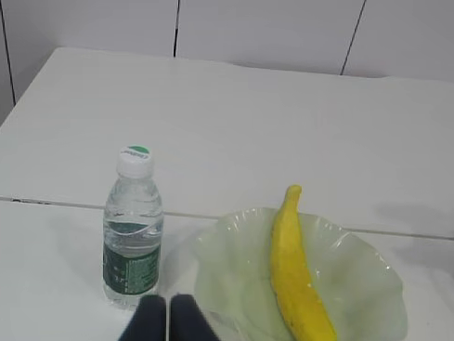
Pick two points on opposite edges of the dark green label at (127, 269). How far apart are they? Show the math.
Actual size ≈ 5.4 cm
Opposite edges: (103, 268), (158, 271)
Size in pixels = √((158 - 103)² + (271 - 268)²) = 55 px
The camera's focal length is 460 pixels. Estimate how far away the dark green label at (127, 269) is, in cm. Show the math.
Depth = focal length · actual size / size in pixels = 460 · 5.4 / 55 = 45.2 cm
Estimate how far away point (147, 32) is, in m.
1.048
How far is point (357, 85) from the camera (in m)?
1.030
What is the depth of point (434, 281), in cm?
54.6
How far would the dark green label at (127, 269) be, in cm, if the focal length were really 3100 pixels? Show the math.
Depth = focal length · actual size / size in pixels = 3100 · 5.4 / 55 = 304.4 cm
